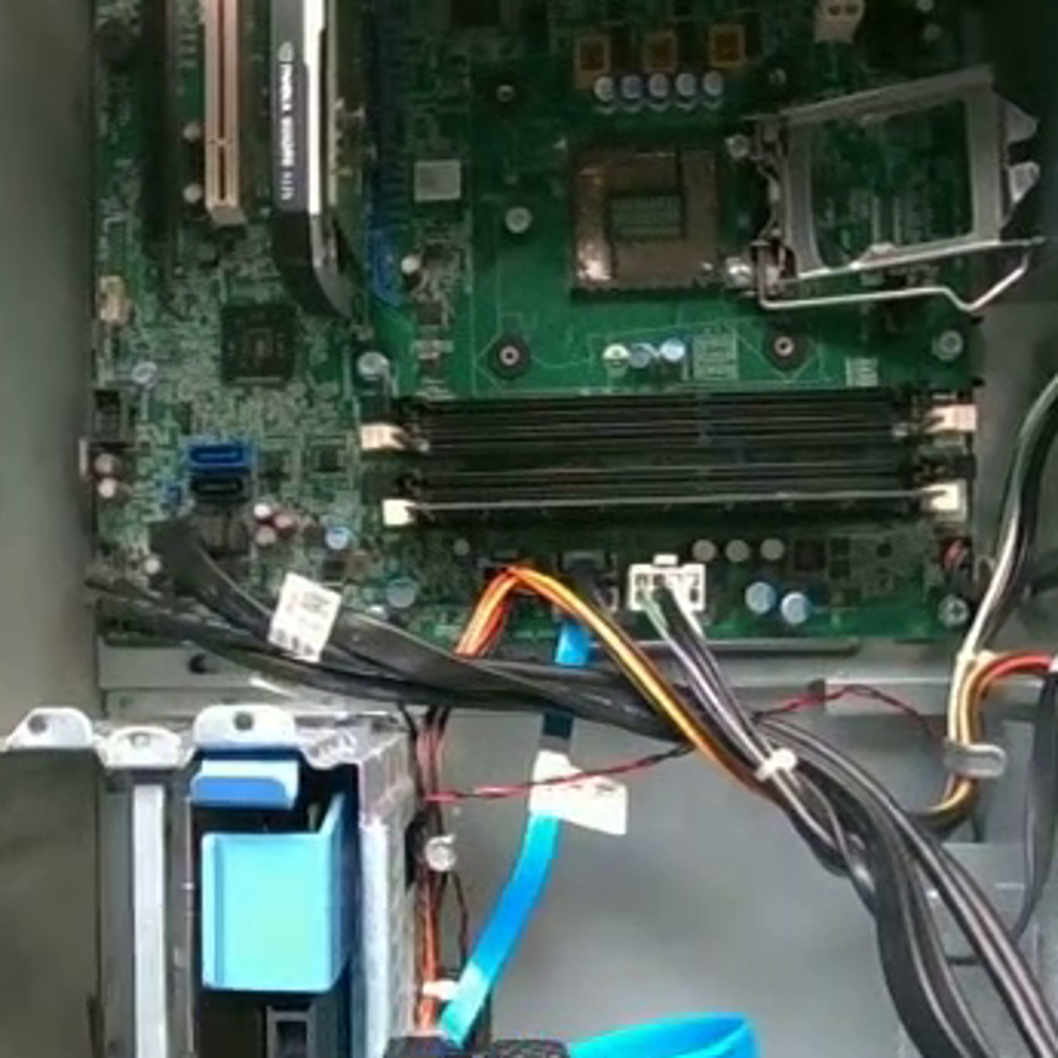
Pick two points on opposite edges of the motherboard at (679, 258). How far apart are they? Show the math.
Real span ≈ 25.2 cm
Endpoints: (98, 253), (1021, 262)
Span in pixels = √((1021 - 98)² + (262 - 253)²) = 923 px
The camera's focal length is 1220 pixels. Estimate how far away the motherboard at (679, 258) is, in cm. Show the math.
Distance = focal length · real span / span in pixels = 1220 · 25.2 / 923 = 33.3 cm
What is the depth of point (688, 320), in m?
0.338
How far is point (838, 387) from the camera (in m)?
0.327
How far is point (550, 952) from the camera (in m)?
0.358
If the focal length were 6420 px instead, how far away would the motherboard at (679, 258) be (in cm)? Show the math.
Distance = focal length · real span / span in pixels = 6420 · 25.2 / 923 = 175.3 cm
